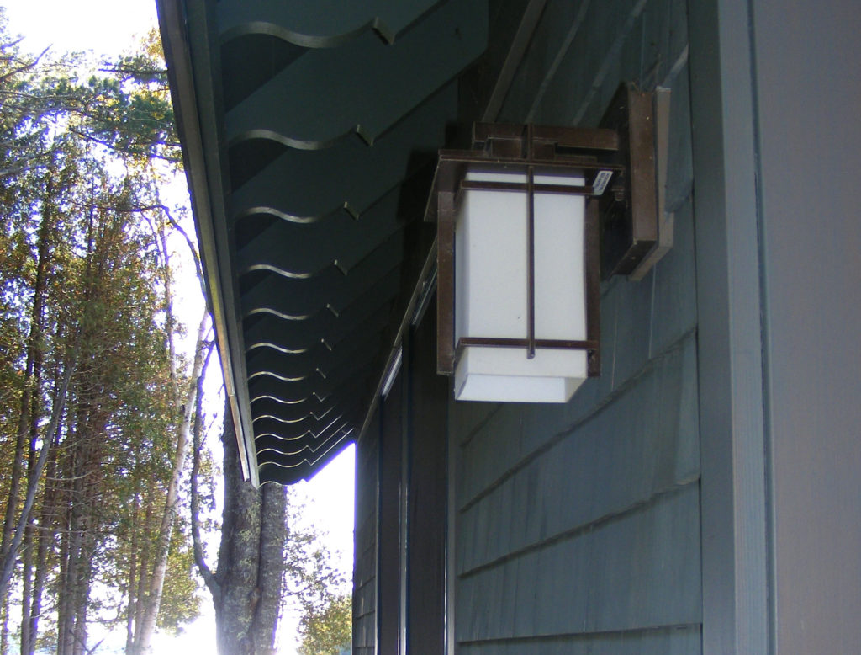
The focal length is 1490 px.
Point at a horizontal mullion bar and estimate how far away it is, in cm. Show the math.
Pixel: (525, 342)
Edges: (457, 342), (597, 346)
Apparent size = √((597 − 457)² + (346 − 342)²) = 140 px
Real size ≈ 12.7 cm
Distance from the camera = focal length × real size ÷ apparent size = 1490 × 12.7 ÷ 140 = 135.2 cm
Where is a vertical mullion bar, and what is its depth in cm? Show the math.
Pixel: (531, 263)
Edges: (530, 167), (531, 359)
Apparent size = √((531 − 530)² + (359 − 167)²) = 192 px
Real size ≈ 17.3 cm
Distance from the camera = focal length × real size ÷ apparent size = 1490 × 17.3 ÷ 192 = 134.3 cm
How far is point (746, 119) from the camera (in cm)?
117.3
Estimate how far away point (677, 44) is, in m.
1.298
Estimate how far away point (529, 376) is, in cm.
136.3
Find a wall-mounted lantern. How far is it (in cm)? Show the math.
Pixel: (539, 249)
Edges: (474, 399), (624, 86)
Apparent size = √((624 − 474)² + (399 − 86)²) = 347 px
Real size ≈ 32.0 cm
Distance from the camera = focal length × real size ÷ apparent size = 1490 × 32.0 ÷ 347 = 137.4 cm
